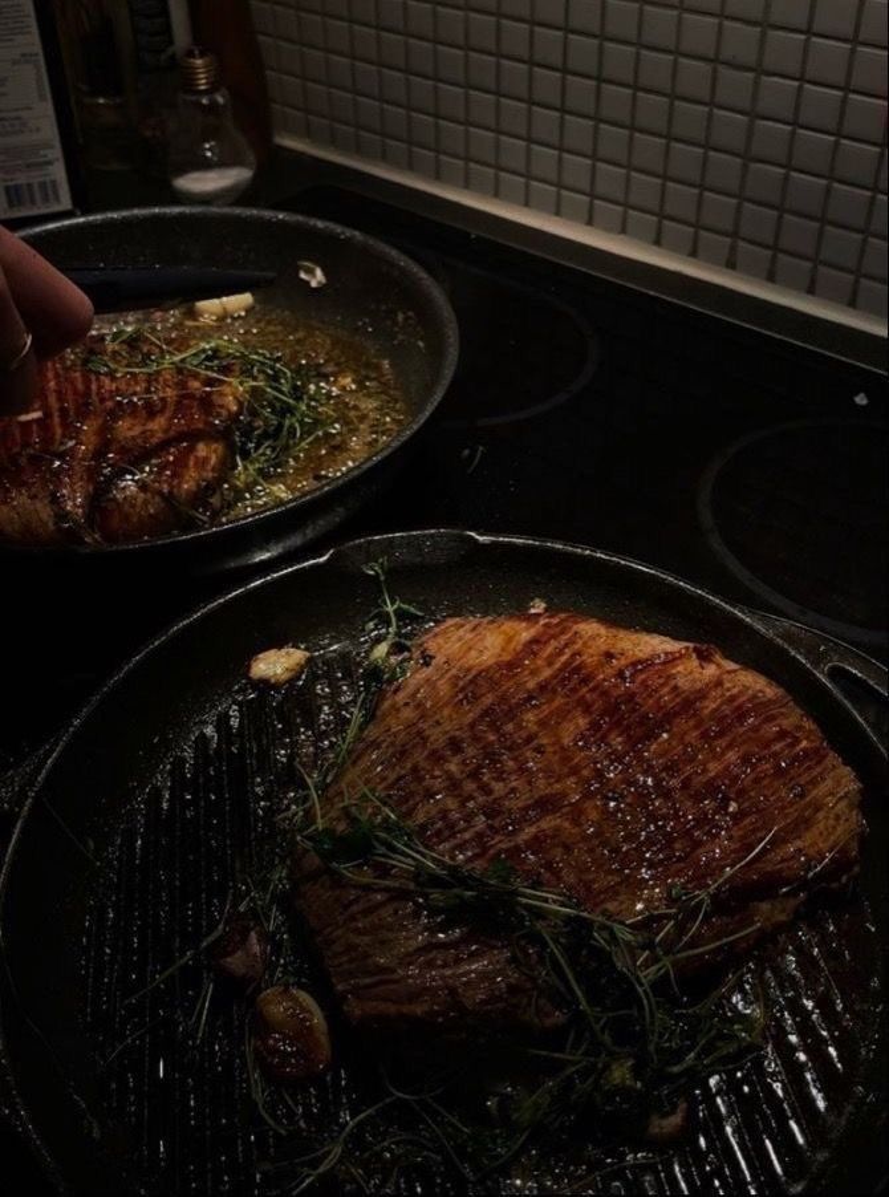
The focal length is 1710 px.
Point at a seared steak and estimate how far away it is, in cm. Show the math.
Pixel: (576, 802)
Edges: (297, 877), (819, 734)
Size in pixels = √((819 - 297)² + (877 - 734)²) = 541 px
Actual size ≈ 20.5 cm
Distance = focal length · actual size / size in pixels = 1710 · 20.5 / 541 = 64.8 cm
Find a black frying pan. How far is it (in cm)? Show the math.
Pixel: (342, 303)
Edges: (195, 569), (323, 223)
Size in pixels = √((323 - 195)² + (569 - 223)²) = 369 px
Actual size ≈ 19.9 cm
Distance = focal length · actual size / size in pixels = 1710 · 19.9 / 369 = 92.2 cm
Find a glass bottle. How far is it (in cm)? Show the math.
Pixel: (207, 137)
Edges: (195, 47), (215, 202)
Size in pixels = √((215 - 195)² + (202 - 47)²) = 156 px
Actual size ≈ 9.4 cm
Distance = focal length · actual size / size in pixels = 1710 · 9.4 / 156 = 103.0 cm
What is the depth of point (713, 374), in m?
0.910
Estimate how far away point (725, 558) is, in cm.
78.5
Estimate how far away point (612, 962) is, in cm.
61.0
